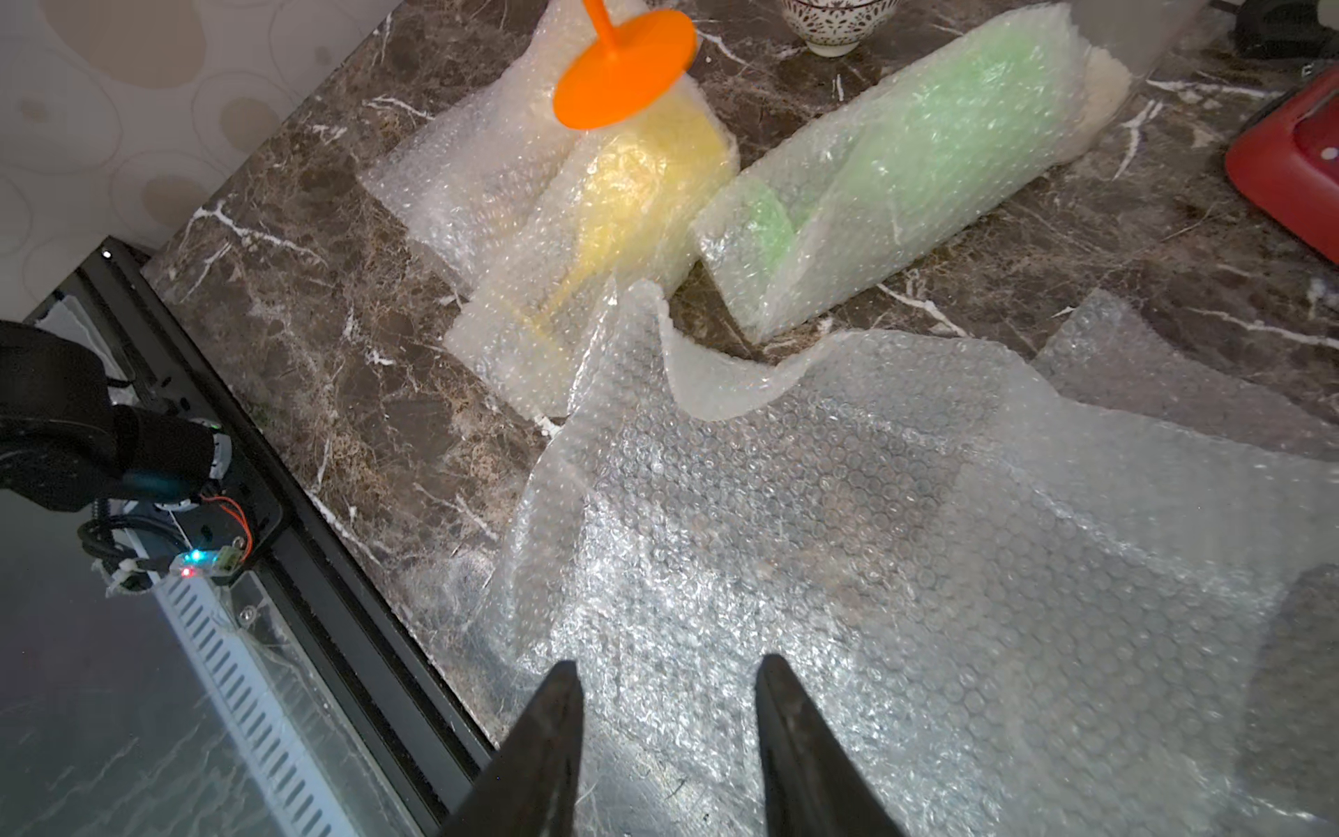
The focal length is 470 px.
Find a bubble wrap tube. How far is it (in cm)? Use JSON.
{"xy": [886, 176], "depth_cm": 27.0}
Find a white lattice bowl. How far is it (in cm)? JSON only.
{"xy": [825, 33], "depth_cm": 35.4}
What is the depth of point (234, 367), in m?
0.419
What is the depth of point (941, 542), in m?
0.283
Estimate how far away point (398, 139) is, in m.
0.460
